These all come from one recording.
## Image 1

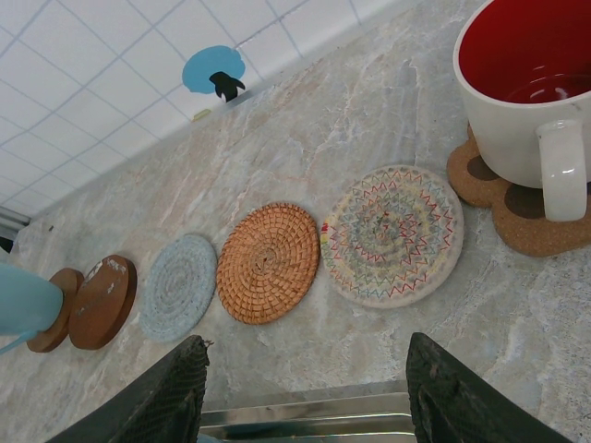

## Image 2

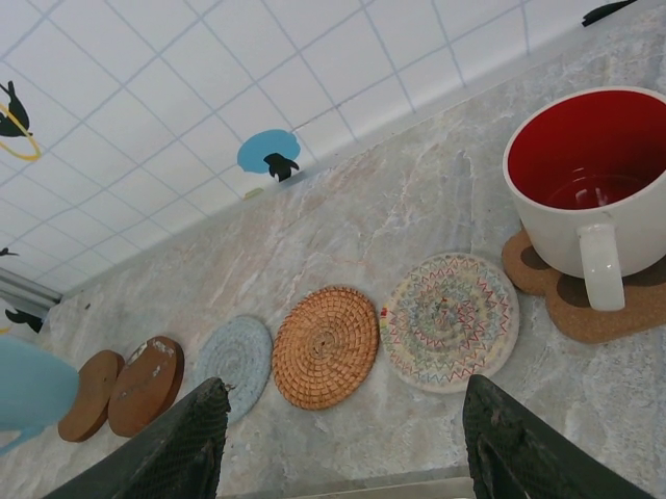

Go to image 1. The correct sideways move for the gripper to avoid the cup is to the left.
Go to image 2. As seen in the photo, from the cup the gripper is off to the right.
